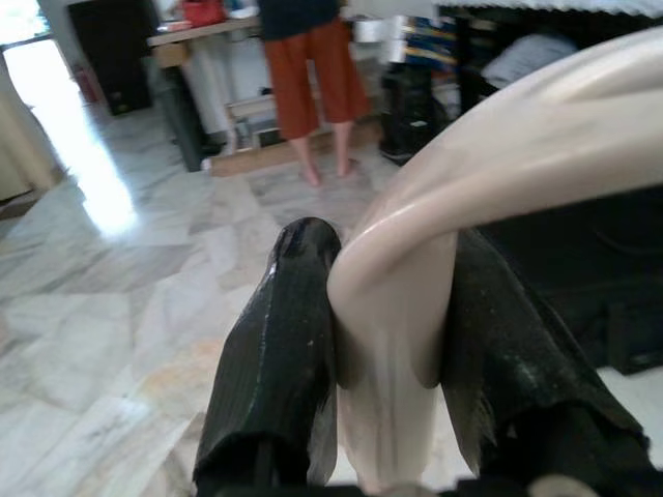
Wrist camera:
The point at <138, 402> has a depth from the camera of 1049 millimetres.
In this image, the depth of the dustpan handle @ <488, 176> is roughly 65 millimetres.
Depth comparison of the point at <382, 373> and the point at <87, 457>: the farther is the point at <87, 457>.
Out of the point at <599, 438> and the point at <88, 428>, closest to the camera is the point at <599, 438>.
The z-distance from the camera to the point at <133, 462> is 920 millimetres.
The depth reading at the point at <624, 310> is 830 millimetres.
